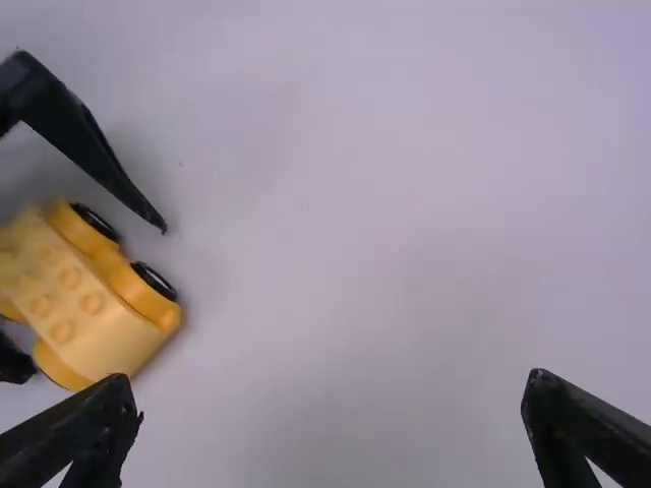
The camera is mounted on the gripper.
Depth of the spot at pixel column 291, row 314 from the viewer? 20.2 centimeters, roughly.
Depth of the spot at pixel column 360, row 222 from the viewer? 21.5 centimeters, roughly.
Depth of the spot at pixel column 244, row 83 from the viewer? 24.3 centimeters, roughly.
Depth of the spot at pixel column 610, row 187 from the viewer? 21.5 centimeters, roughly.
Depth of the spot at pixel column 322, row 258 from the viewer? 20.9 centimeters, roughly.
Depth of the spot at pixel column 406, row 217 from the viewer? 21.4 centimeters, roughly.
